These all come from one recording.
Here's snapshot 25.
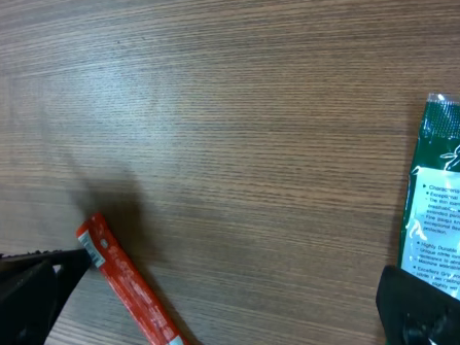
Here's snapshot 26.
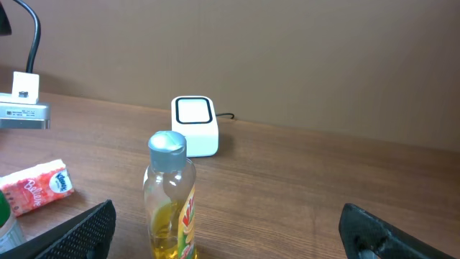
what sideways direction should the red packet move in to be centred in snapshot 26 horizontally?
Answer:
right
